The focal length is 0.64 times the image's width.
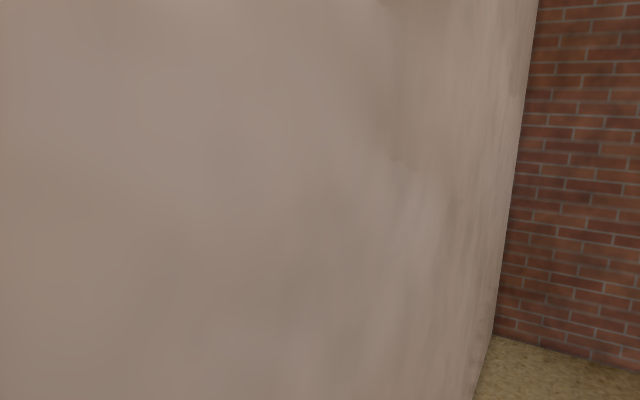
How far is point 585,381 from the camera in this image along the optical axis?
2073 mm

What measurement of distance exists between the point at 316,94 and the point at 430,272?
0.521 m

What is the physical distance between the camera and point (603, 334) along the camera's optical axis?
7.257ft

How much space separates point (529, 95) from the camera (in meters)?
2.214

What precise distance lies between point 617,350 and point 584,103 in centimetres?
130.3

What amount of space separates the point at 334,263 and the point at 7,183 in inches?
10.77

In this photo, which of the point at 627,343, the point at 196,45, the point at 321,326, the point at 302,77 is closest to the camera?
the point at 196,45

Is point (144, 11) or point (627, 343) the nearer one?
point (144, 11)

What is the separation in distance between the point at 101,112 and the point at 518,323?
8.768ft

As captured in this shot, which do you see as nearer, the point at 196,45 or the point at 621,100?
the point at 196,45

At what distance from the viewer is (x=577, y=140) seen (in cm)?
214.0

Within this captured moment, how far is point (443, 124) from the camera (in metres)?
0.675

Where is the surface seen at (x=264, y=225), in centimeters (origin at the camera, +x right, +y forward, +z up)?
(-3.6, 27.3, -1.7)

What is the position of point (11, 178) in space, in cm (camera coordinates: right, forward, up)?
(-10.4, 14.0, 0.7)

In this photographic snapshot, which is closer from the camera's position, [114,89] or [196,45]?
[114,89]

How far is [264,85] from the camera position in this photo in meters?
0.253

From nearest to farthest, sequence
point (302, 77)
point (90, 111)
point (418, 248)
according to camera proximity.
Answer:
1. point (90, 111)
2. point (302, 77)
3. point (418, 248)

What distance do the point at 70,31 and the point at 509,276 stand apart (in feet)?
8.491

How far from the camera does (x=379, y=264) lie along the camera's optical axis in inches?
19.27

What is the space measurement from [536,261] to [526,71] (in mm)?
1028

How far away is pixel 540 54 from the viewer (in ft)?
7.095

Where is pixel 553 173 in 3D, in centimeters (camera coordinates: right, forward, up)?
(124.2, 221.4, 14.1)

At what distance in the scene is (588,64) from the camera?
2070 mm
